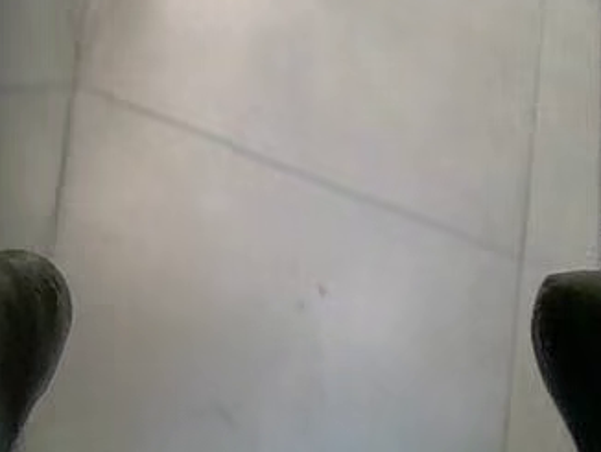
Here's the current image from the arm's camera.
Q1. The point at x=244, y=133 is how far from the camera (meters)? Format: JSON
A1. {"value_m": 0.904}

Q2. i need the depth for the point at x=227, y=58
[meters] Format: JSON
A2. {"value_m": 0.939}

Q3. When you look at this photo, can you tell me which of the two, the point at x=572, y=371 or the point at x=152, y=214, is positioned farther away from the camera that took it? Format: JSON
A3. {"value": "point at x=152, y=214"}

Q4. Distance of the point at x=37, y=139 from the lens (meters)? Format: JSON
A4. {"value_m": 0.811}

